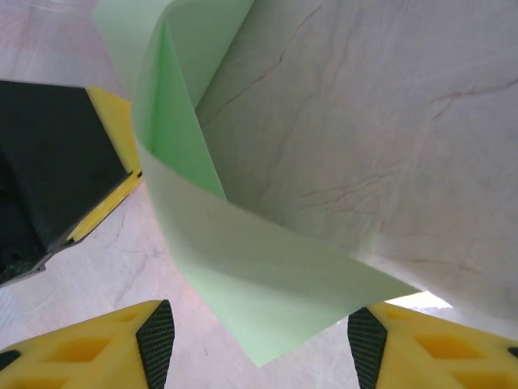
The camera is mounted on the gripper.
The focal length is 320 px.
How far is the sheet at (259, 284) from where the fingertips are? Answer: ~0.9cm
